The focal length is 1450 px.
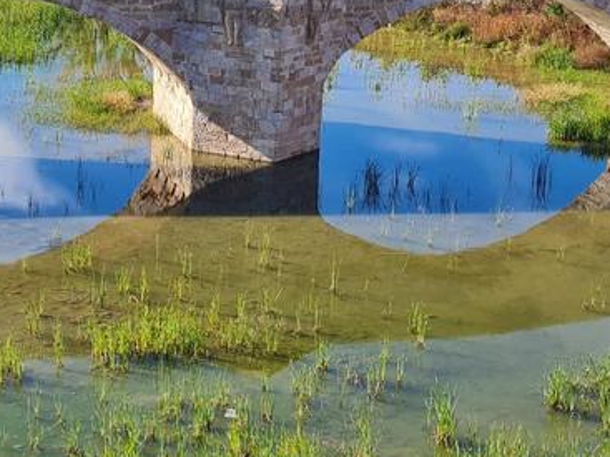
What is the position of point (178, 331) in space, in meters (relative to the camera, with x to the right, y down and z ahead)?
(-1.26, 1.02, 14.46)

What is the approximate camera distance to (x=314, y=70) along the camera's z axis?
70.9 feet

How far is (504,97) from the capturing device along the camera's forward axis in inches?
1048

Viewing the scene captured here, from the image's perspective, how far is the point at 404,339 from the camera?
1510cm

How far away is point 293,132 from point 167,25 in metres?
2.47

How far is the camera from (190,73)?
839 inches

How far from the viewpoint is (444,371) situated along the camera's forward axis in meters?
14.3

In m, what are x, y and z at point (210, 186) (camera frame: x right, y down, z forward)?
(-1.34, -0.59, 20.47)

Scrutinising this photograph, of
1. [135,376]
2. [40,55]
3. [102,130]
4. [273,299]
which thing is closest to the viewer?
[135,376]

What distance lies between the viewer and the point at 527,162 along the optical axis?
22538 millimetres

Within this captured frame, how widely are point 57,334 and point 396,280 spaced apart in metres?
4.32

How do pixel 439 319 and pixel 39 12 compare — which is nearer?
pixel 439 319

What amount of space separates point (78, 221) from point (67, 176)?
6.58ft

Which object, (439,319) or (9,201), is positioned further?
(9,201)

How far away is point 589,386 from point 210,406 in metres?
3.59

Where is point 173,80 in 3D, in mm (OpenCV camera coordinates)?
(-2029, -2284, 22216)

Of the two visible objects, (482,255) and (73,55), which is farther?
(73,55)

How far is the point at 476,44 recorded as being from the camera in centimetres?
3035

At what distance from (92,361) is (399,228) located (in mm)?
6223

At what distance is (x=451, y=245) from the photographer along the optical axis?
60.6 ft

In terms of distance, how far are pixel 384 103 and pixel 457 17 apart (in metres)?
6.11

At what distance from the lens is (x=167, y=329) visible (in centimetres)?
1441

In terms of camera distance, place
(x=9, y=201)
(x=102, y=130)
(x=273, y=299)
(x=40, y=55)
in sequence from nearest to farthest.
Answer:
(x=273, y=299) → (x=9, y=201) → (x=102, y=130) → (x=40, y=55)
